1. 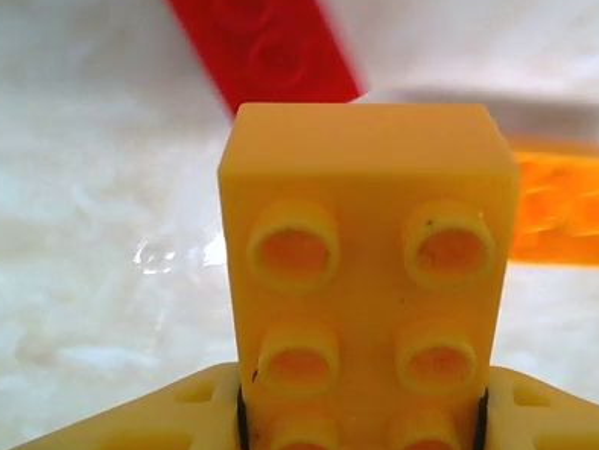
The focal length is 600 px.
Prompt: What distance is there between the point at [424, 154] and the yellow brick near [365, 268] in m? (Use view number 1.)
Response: 0.014 m

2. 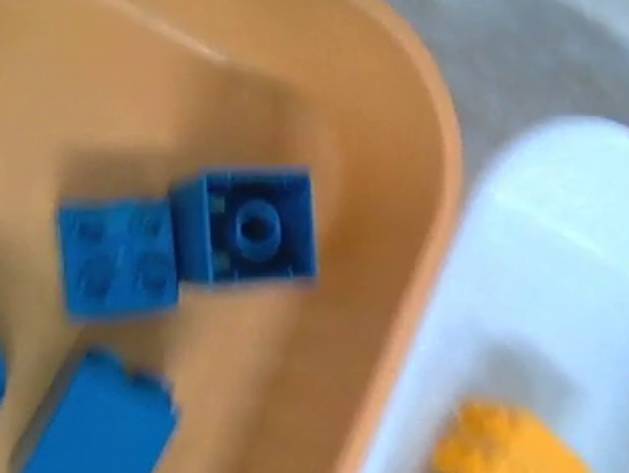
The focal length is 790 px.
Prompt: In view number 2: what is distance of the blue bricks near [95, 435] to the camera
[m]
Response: 0.207 m

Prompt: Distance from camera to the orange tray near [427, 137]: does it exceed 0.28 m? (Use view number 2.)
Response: no

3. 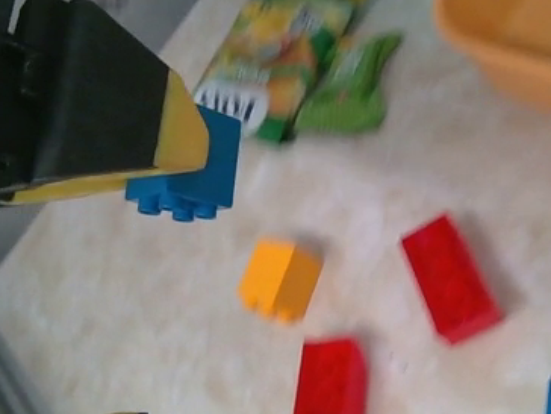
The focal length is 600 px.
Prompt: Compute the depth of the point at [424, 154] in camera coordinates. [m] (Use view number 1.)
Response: 0.063 m

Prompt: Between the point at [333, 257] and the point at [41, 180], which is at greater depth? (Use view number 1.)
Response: the point at [41, 180]

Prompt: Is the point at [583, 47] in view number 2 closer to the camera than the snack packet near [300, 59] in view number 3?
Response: yes

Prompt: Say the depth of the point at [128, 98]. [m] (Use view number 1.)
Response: 0.164 m

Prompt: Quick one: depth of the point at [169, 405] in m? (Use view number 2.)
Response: 0.218 m

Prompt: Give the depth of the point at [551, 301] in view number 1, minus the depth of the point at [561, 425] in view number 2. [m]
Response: -0.113 m

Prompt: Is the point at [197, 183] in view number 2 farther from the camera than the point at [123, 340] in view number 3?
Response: no

